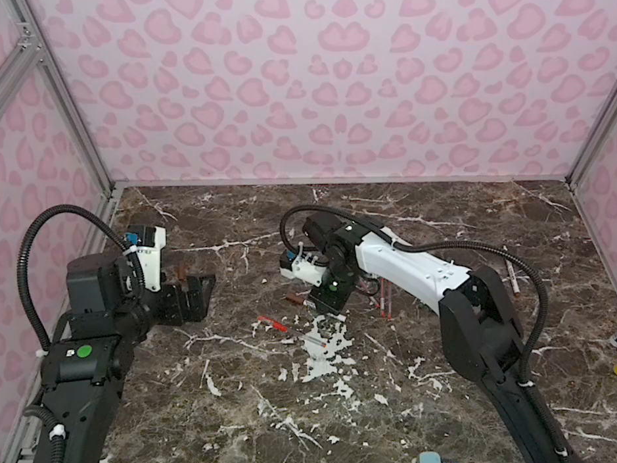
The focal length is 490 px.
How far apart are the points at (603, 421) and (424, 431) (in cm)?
31.5
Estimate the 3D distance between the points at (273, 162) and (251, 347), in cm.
48.0
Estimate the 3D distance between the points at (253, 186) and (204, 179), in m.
0.141
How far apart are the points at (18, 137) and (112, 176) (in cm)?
32.3
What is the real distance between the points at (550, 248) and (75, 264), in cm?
96.0
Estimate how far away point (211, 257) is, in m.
1.095
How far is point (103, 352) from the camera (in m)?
0.536
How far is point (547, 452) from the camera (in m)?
0.644
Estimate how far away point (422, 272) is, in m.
0.669
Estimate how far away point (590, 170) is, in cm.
121.2
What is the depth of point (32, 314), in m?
0.549
